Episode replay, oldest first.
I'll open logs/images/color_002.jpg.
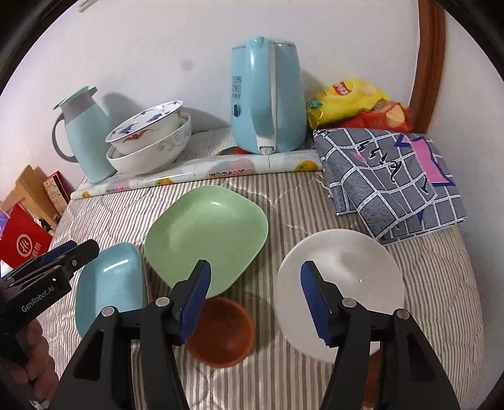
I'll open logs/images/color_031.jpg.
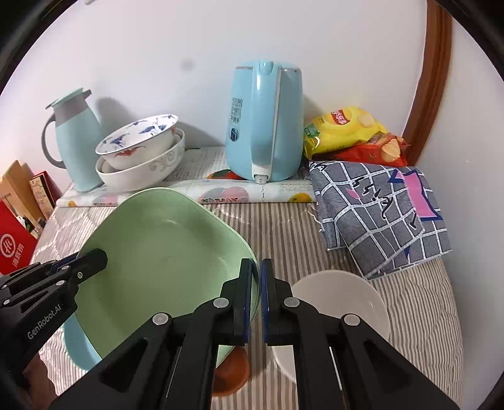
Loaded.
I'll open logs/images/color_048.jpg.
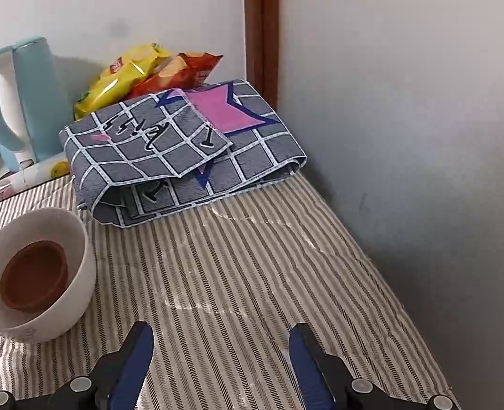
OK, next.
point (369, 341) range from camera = 202mm
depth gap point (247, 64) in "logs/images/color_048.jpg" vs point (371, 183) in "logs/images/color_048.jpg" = 178mm
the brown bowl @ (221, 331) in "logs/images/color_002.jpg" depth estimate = 169mm
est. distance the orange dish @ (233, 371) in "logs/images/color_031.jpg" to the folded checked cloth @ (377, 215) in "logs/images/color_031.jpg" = 284mm
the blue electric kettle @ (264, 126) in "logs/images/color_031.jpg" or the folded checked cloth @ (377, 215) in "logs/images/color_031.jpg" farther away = the folded checked cloth
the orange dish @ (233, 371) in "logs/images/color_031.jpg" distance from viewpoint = 150mm
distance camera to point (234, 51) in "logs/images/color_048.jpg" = 560mm
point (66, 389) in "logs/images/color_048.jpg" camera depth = 57mm
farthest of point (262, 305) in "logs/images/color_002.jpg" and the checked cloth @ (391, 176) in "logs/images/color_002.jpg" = the checked cloth @ (391, 176) in "logs/images/color_002.jpg"
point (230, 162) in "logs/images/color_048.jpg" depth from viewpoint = 336mm
